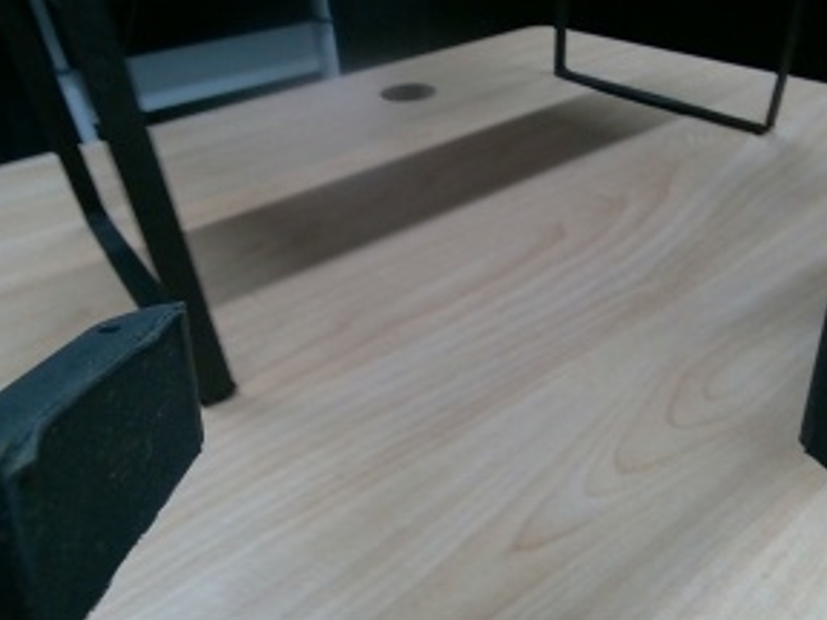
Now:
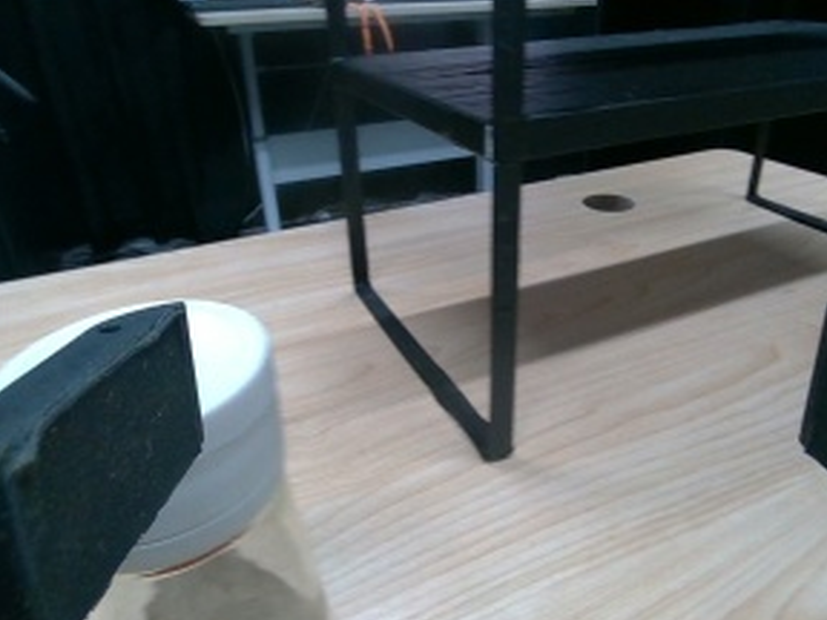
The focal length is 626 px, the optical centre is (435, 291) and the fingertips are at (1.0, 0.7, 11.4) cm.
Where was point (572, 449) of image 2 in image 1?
[313, 374]
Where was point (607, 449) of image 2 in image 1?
[354, 368]
